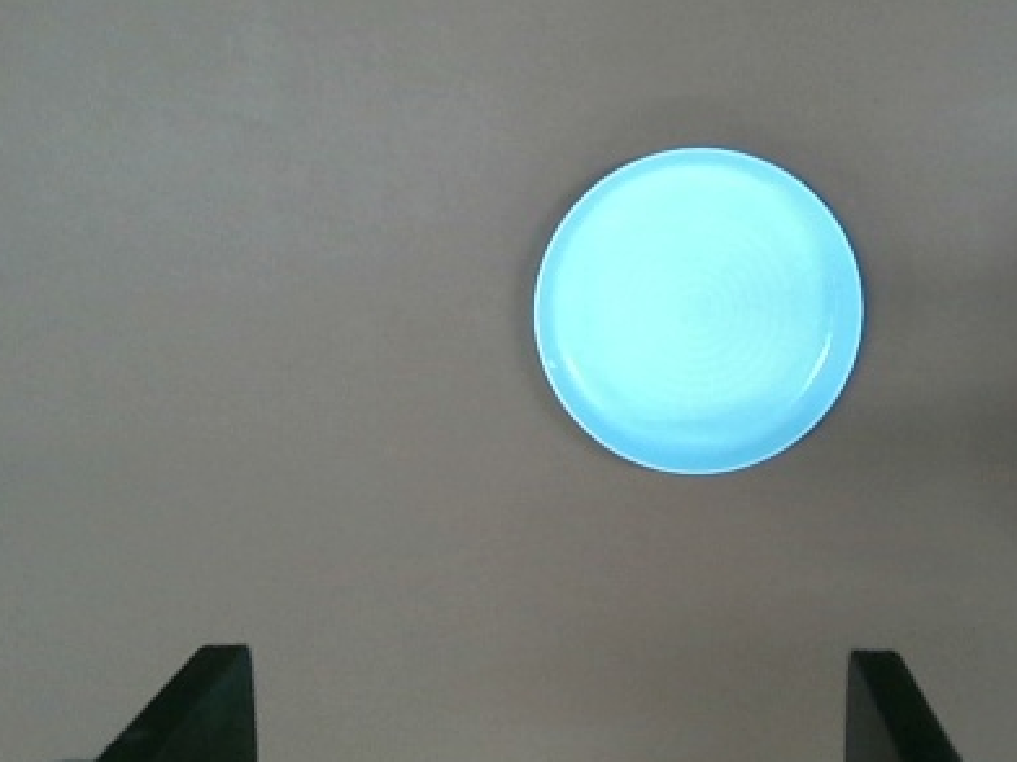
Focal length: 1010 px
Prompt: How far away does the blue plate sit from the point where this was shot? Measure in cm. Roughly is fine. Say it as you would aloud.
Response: fifty-eight centimetres

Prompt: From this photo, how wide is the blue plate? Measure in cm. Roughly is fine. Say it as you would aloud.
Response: nineteen centimetres

